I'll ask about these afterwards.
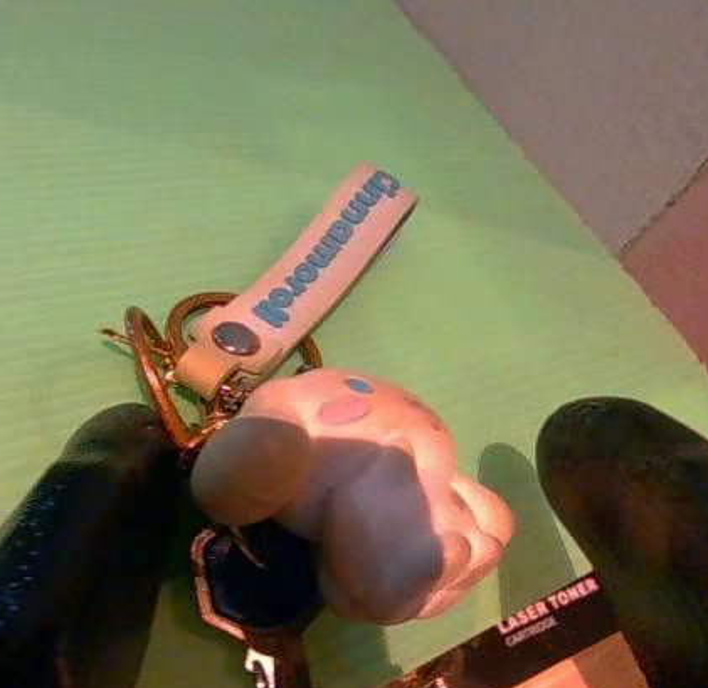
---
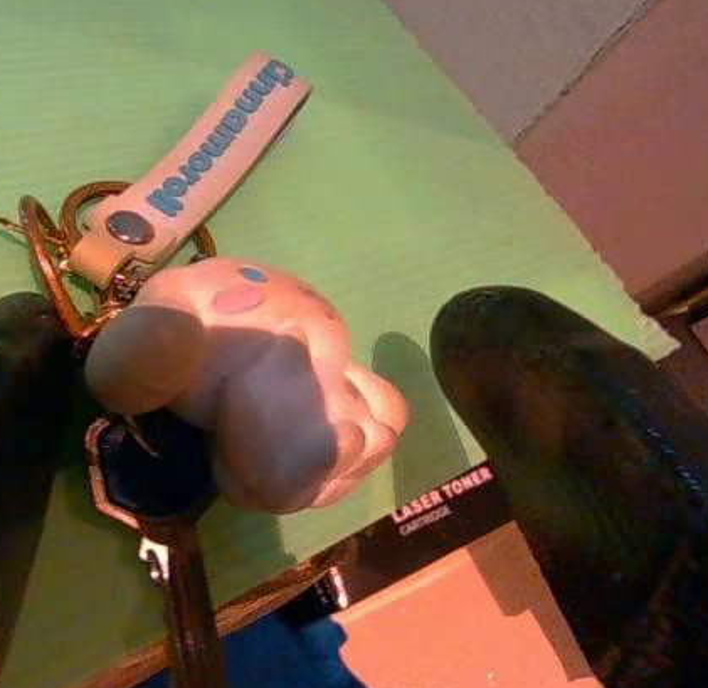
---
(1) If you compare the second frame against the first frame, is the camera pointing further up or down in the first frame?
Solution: up
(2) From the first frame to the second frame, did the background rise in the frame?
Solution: yes
